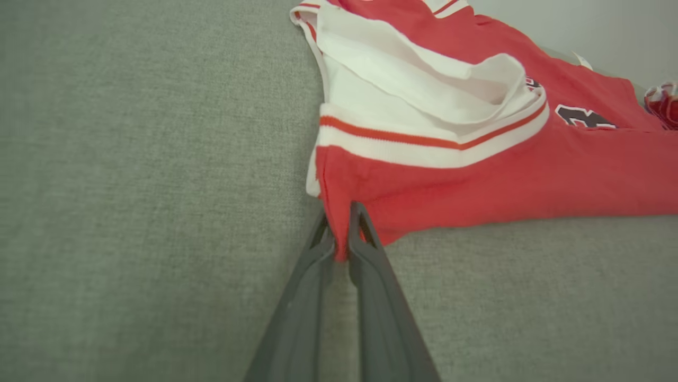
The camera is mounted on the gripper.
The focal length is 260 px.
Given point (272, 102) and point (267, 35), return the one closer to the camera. Point (272, 102)
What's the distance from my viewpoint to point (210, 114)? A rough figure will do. 118 mm
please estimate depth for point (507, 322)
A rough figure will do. 110 mm
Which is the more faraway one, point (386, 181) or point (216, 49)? Point (216, 49)
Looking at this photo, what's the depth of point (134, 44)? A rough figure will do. 131 mm
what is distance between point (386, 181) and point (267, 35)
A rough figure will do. 123 mm
